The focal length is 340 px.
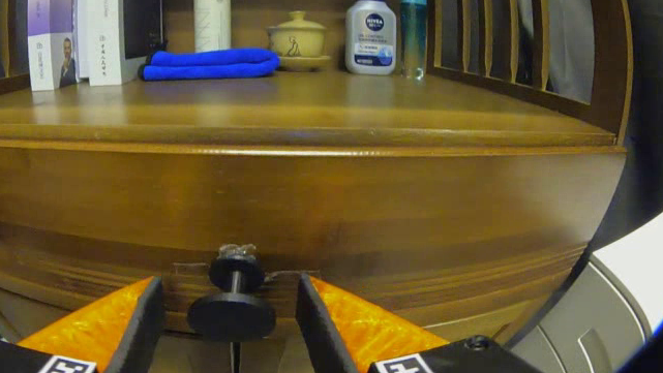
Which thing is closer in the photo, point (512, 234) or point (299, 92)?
point (512, 234)

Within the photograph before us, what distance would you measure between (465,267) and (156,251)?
171 millimetres

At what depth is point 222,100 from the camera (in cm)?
18.8

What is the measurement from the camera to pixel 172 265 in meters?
0.151

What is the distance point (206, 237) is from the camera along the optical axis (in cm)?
14.7

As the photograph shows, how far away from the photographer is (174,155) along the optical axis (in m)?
0.127

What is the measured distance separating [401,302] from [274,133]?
0.135 meters

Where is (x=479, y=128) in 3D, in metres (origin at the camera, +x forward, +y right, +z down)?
(0.167, 0.081, -0.031)

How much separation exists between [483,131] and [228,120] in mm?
128

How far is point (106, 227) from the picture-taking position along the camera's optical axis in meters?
0.137

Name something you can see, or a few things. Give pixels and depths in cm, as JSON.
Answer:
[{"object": "drawer", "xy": [259, 203], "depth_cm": 14.3}]

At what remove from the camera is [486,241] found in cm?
18.2

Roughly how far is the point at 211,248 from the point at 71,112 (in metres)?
0.118

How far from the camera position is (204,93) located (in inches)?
8.30

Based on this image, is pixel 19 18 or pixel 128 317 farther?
pixel 19 18

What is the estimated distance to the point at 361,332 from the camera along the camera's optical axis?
4.16 inches

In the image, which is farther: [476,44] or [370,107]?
[476,44]

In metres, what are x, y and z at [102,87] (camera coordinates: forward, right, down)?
(0.228, -0.191, -0.096)
